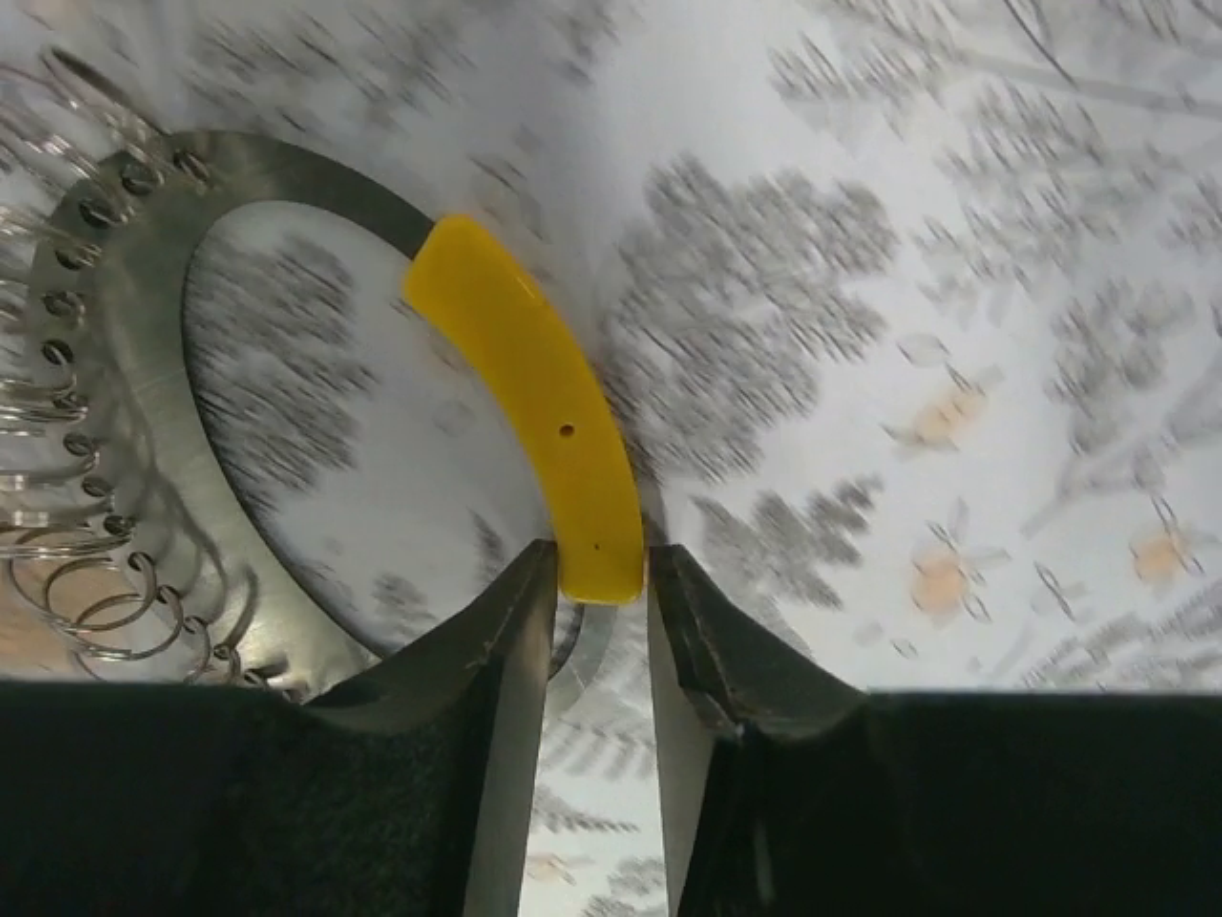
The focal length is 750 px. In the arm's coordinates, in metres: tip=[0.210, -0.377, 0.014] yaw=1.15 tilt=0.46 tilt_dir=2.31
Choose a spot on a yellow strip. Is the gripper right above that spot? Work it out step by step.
Yellow strip: pixel (468, 287)
Where the gripper would land: (596, 561)
Offset right in the picture ~ -0.021 m
Offset up in the picture ~ 0.055 m
Picture right, in the arm's axes = (cos(yaw), sin(yaw)) = (cos(1.15), sin(1.15)) = (0.408, 0.913)
Picture up, in the arm's axes = (-sin(yaw), cos(yaw)) = (-0.913, 0.408)
Move = offset right * picture right + offset up * picture up = -0.021 * (0.408, 0.913) + 0.055 * (-0.913, 0.408) = (-0.059, 0.003) m
New position = tip + move = (0.210, -0.377) + (-0.059, 0.003) = (0.151, -0.374) m
Distance to move = sqrt((-0.059)**2 + 0.003**2) = 0.059 m
Lined up (within 0.02 m)? 0.059 >= 0.02, so no
